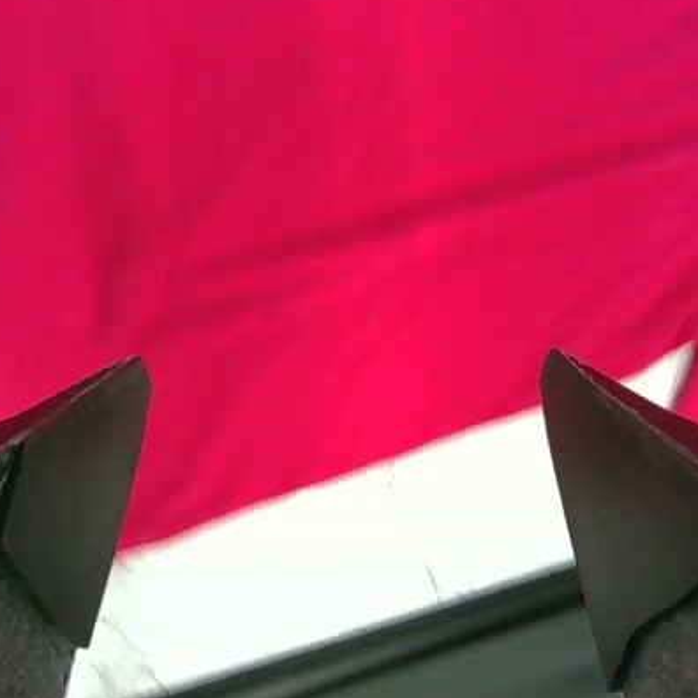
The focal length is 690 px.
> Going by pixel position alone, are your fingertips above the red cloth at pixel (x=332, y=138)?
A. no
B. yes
A
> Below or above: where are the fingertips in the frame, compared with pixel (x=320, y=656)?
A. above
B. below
A
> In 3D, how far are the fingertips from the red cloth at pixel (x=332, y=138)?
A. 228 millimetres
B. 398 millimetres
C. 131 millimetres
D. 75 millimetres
A
